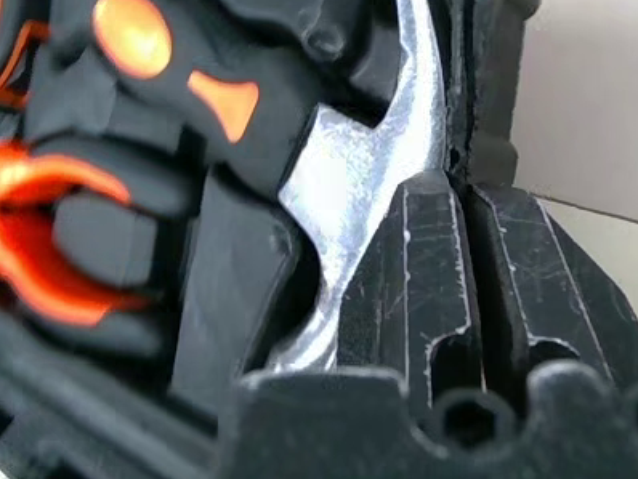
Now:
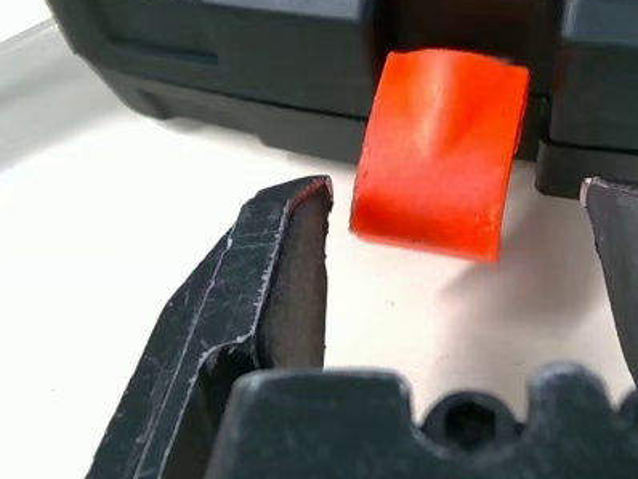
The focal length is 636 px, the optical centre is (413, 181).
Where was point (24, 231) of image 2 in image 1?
out of view
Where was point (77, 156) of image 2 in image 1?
out of view
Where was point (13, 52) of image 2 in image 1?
out of view
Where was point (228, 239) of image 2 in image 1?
on the gripper
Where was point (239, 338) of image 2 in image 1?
on the gripper
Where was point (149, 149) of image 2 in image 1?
out of view
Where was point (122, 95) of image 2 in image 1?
out of view
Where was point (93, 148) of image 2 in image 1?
out of view
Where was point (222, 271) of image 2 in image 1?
on the gripper
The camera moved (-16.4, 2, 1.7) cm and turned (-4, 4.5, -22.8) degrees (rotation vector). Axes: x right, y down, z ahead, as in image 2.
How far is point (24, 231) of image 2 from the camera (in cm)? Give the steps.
Match in image 1: out of view, so can't triangulate
Estimated depth ≈ 17.5 cm
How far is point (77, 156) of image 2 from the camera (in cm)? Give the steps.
Match in image 1: out of view, so can't triangulate
Estimated depth ≈ 18.9 cm
